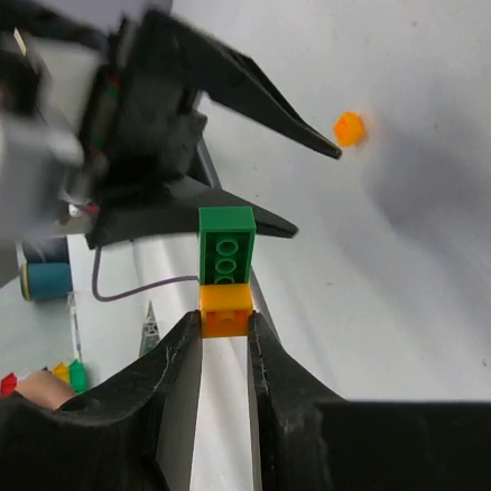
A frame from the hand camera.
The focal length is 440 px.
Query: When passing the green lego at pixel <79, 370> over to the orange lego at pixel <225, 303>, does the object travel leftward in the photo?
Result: no
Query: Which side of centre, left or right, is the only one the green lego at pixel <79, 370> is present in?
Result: left
